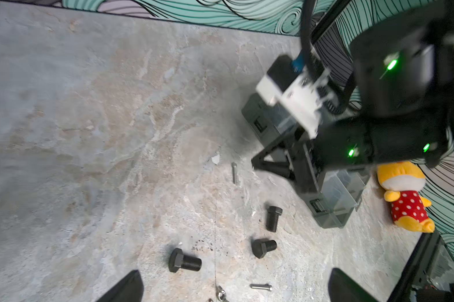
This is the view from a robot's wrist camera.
Q1. If the image were flipped only top to bottom, which side of the black bolt at pixel (179, 260) would the screw at pixel (262, 246) be on, right or left?
a. right
b. left
A1. a

Q2. In image terms, which way, left or right, should the gripper shift to go from the black bolt at pixel (179, 260) over to the screw at pixel (262, 246)?
a. left
b. right
A2. b

